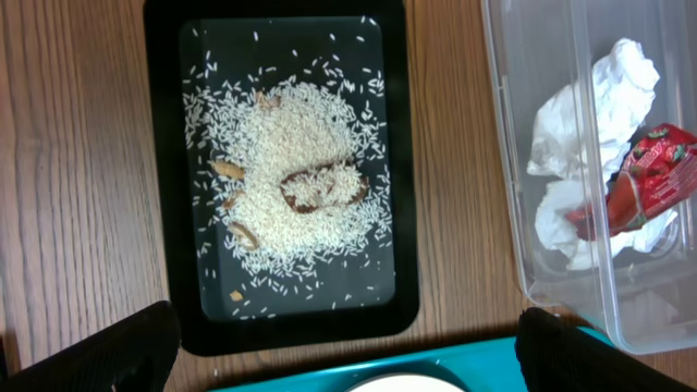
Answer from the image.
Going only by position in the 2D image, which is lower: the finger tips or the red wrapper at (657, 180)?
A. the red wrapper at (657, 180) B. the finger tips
B.

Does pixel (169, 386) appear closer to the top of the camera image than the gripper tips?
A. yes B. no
B.

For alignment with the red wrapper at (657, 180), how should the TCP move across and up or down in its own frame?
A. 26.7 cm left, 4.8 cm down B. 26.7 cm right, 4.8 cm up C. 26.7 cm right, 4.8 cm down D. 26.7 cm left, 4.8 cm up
C.

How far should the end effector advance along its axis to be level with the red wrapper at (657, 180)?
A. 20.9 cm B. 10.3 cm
A.

